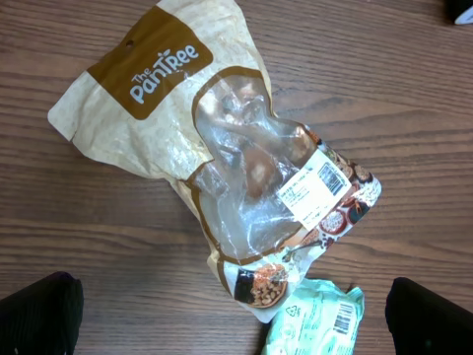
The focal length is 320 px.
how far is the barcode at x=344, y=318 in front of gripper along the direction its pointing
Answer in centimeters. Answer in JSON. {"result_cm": 11.4}
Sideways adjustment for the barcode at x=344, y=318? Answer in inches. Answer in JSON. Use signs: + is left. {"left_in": -3.7}
